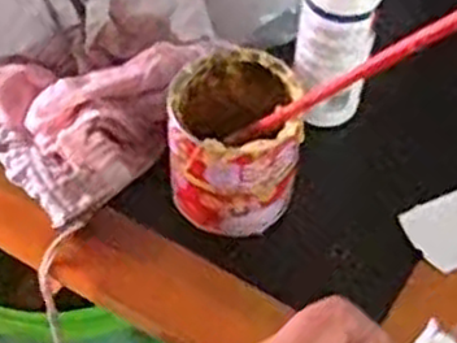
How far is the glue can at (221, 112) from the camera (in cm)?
44.5
